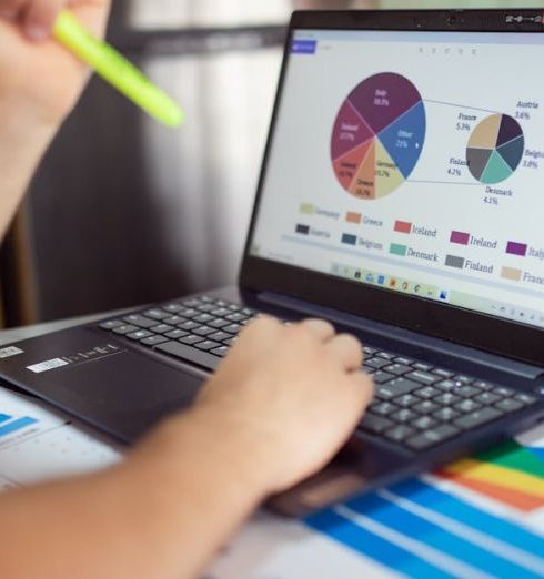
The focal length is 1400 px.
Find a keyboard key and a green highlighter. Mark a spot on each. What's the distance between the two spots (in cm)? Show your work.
Keyboard key: pixel (477, 418), depth ≈ 81.5 cm
Green highlighter: pixel (117, 70), depth ≈ 79.8 cm
Offset in the image plane ≈ 28.8 cm
Depth offset = 81.5 - 79.8 = 1.7 cm
Straight-line distance = sqrt(offset in the image plane^2 + depth offset^2) = sqrt(28.8^2 + 1.7^2) = 28.9 cm
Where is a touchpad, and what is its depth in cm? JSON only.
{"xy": [122, 393], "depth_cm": 87.4}
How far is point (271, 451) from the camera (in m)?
0.736
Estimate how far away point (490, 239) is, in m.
0.948
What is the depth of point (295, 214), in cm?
108.5
